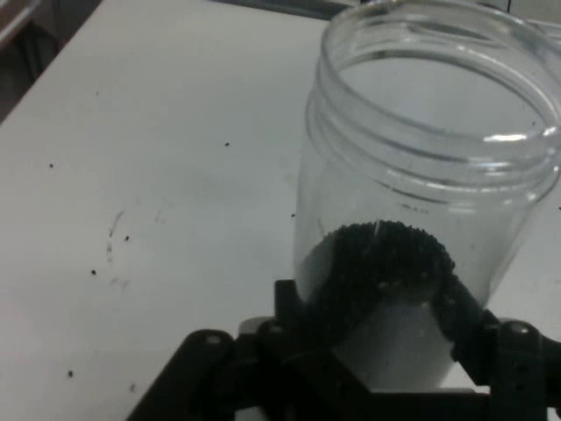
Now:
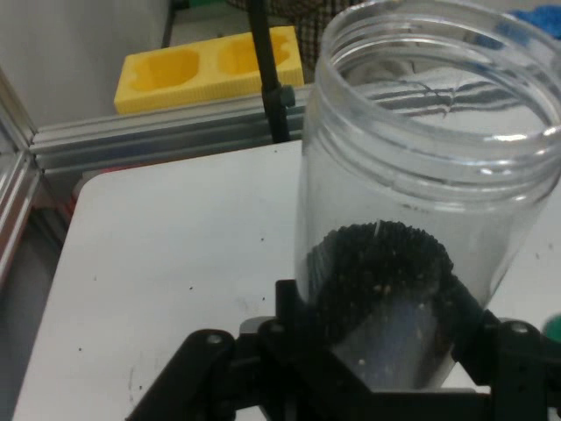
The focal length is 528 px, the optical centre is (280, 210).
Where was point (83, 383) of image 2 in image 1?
[42, 206]
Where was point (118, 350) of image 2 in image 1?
[105, 181]
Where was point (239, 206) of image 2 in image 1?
[306, 75]
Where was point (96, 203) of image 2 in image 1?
[121, 16]
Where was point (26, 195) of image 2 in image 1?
[27, 5]
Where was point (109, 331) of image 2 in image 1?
[97, 155]
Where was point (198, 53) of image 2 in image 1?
out of view
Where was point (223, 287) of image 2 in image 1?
[268, 154]
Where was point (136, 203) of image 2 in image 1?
[172, 32]
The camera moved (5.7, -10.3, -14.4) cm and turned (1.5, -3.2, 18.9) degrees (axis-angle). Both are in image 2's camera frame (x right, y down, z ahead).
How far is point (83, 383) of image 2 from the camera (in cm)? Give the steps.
Match in image 1: (42, 206)
Lens distortion: small
With the camera's turn undone = (42, 206) rotated by (-1.5, 3.2, -18.9) degrees = (89, 290)
Parallax in y = 290 - 383 = -93 px
Pixels from centre = 290 - 210 = 80 px
Depth = (focal length * move down - pixels from centre * move ahead) / parallax = (528 * (-10.3) - 80 * (-14.4)) / (-93) = (-5438.4 - (-1152)) / (-93) = -4286.4 / (-93) = 46.1 cm
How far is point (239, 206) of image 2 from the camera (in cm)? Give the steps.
Match in image 1: (306, 75)
Lens distortion: small
With the camera's turn undone = (306, 75) rotated by (-1.5, 3.2, -18.9) degrees = (292, 83)
Parallax in y = 83 - 206 = -123 px
Pixels from centre = 83 - 210 = -127 px
Depth = (focal length * move down - pixels from centre * move ahead) / parallax = (528 * (-10.3) - (-127) * (-14.4)) / (-123) = (-5438.4 - 1828.8) / (-123) = -7267.2 / (-123) = 59.1 cm
